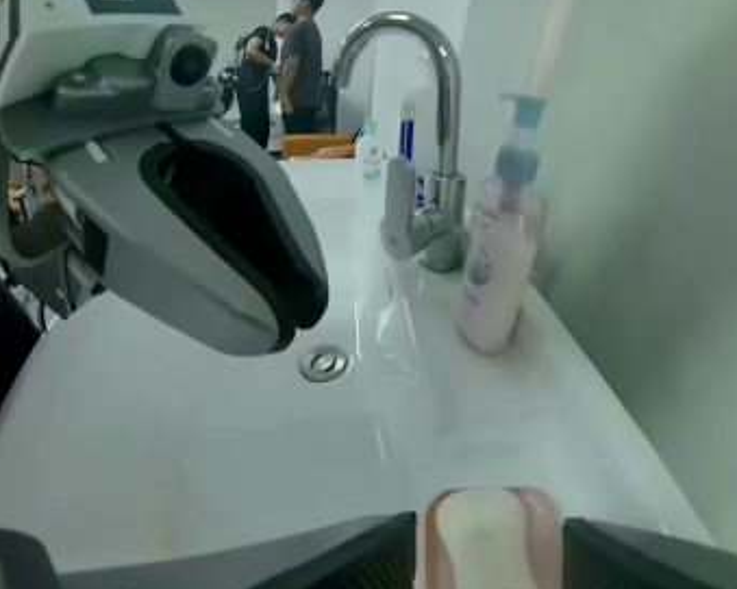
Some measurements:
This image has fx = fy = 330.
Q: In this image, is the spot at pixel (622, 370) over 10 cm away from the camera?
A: yes
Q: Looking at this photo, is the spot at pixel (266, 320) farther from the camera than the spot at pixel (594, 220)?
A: no
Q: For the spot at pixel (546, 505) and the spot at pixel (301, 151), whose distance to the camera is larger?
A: the spot at pixel (301, 151)
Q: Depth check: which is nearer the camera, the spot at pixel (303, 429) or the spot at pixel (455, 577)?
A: the spot at pixel (455, 577)
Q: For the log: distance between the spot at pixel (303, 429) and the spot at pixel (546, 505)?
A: approx. 28.2 cm
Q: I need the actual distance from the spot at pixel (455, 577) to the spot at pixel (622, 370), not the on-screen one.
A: approx. 33.7 cm
